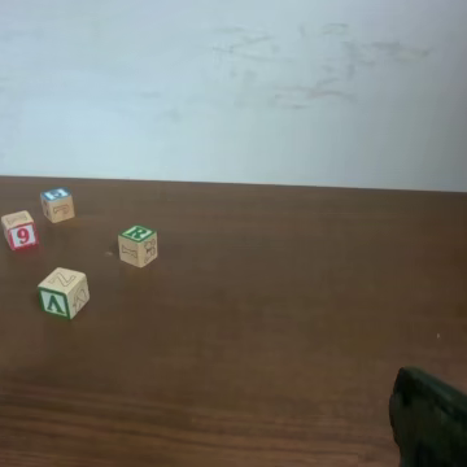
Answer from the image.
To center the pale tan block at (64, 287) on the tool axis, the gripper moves 4.2 inches to the left and 4.7 inches down.
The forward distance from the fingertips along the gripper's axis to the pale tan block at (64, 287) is 9.2 inches.
